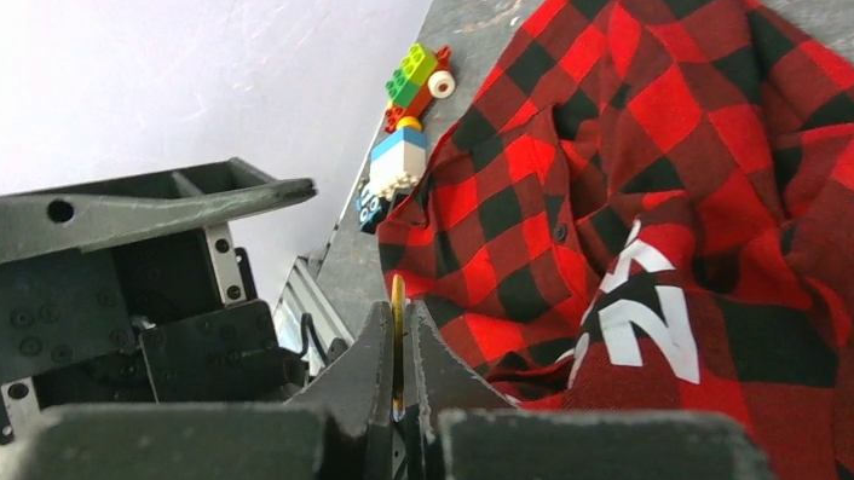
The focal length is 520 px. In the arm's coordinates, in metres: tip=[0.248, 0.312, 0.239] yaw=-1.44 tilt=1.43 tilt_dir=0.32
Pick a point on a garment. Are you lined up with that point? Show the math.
Garment: at (648, 238)
Spot straight below the gripper: (727, 394)
Gap right in the image ≈ 0.020 m (measured parallel to the ground, though from here the point appears left of the landing spot)
Gap up in the image ≈ 0.051 m
Image right, in the arm's axes = (cos(yaw), sin(yaw)) = (cos(-1.44), sin(-1.44)) = (0.130, -0.991)
Image up, in the arm's axes = (-sin(yaw), cos(yaw)) = (0.991, 0.130)
Move = gap right × image right + gap up × image up = 0.020 × (0.130, -0.991) + 0.051 × (0.991, 0.130) = (0.053, -0.013) m
Target = tip + move = (0.248, 0.312) + (0.053, -0.013) = (0.301, 0.299) m
Distance to move = √(0.053² + (-0.013)²) = 0.055 m
Lined up (within 0.02 m)? 0.055 ≥ 0.02, so no
